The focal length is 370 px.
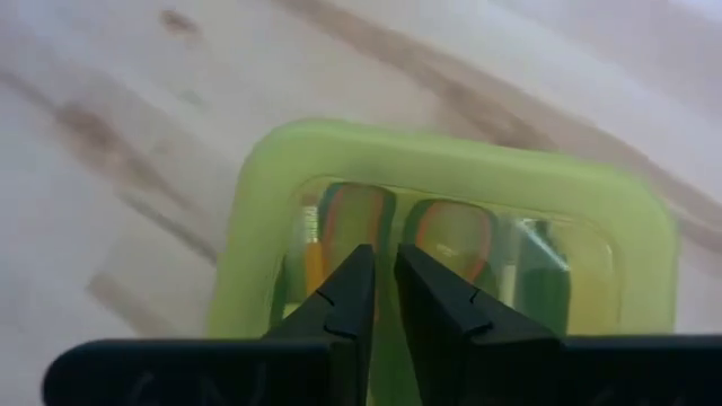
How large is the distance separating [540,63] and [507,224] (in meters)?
0.084

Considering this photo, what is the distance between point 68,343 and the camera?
0.161 m

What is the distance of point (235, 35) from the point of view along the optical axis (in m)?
0.174

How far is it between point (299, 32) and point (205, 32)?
0.045 metres

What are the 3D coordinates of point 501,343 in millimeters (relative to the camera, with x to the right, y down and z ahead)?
(20, 20, 52)

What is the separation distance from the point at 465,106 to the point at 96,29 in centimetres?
18.1

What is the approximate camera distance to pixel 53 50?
0.177m

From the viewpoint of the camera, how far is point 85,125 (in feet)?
0.566

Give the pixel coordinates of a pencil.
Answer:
(309,258)

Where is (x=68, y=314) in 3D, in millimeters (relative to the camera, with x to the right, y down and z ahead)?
(-131, 49, 163)

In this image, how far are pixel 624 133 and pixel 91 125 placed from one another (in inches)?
9.61

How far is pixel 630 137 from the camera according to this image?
160 mm

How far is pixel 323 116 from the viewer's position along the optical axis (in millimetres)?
168

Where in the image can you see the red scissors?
(452, 235)

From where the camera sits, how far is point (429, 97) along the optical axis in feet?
0.547

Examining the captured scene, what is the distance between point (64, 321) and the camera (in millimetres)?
163
